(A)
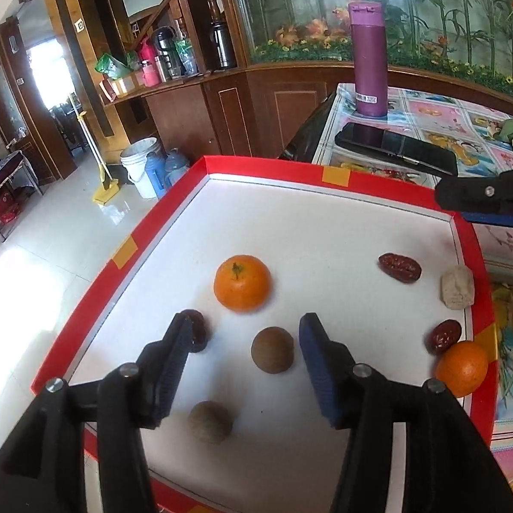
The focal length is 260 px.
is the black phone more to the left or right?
Right.
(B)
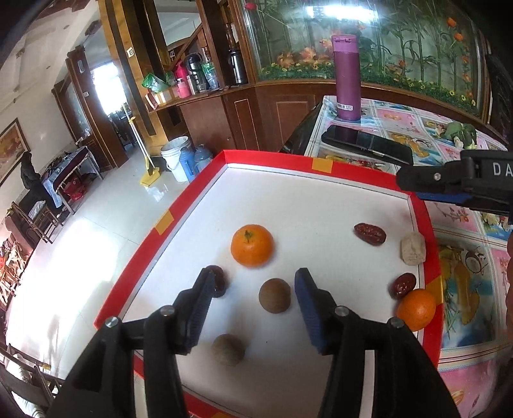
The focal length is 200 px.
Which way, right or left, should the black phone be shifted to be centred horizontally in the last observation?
Left.
